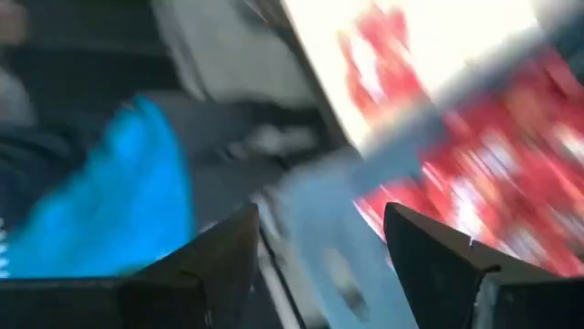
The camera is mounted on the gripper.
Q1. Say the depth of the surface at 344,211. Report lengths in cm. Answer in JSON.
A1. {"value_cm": 28.3}

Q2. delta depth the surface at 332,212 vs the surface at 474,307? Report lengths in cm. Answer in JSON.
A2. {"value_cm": 21.9}

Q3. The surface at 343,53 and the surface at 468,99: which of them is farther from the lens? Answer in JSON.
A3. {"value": "surface at 343,53"}

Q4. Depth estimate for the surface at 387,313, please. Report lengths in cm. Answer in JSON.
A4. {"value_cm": 25.3}

